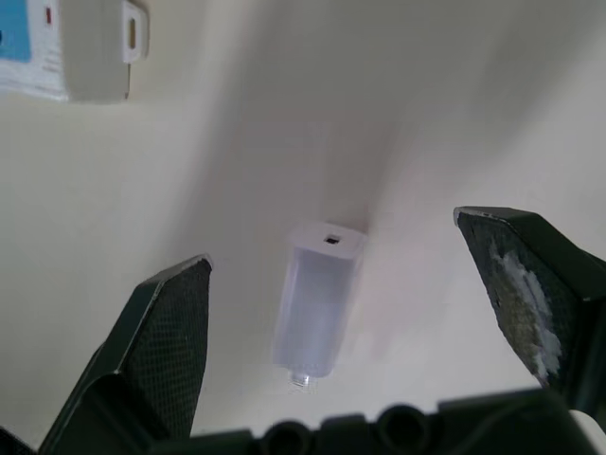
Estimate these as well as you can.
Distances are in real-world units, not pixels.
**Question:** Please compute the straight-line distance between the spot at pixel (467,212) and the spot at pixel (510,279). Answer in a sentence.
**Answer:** The real-world distance between the spot at pixel (467,212) and the spot at pixel (510,279) is approximately 2.5 cm.

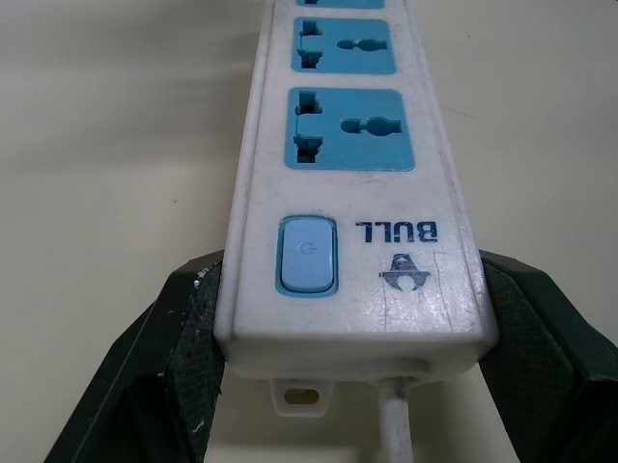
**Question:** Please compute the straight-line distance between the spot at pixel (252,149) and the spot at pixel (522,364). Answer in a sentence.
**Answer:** The real-world distance between the spot at pixel (252,149) and the spot at pixel (522,364) is approximately 7.7 cm.

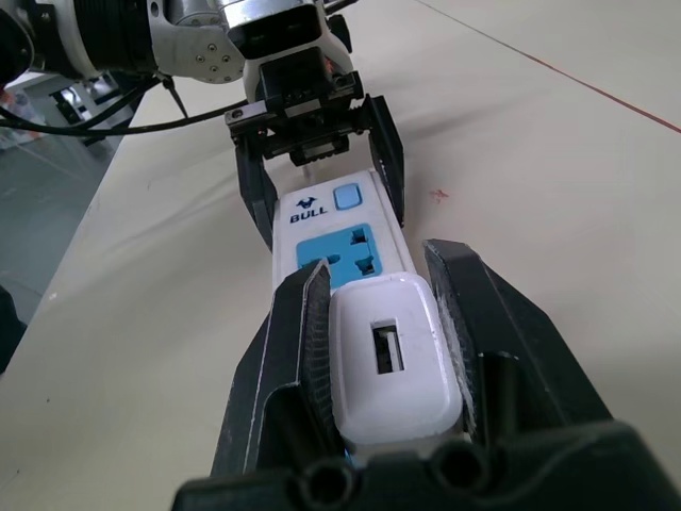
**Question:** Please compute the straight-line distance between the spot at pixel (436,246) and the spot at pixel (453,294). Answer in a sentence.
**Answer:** The real-world distance between the spot at pixel (436,246) and the spot at pixel (453,294) is approximately 2.5 cm.

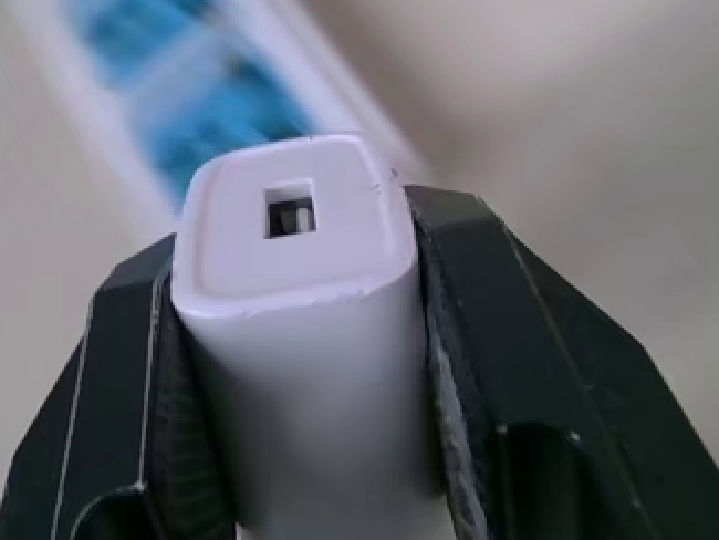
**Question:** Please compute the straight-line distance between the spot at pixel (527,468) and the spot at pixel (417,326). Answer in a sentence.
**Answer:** The real-world distance between the spot at pixel (527,468) and the spot at pixel (417,326) is approximately 1.7 cm.

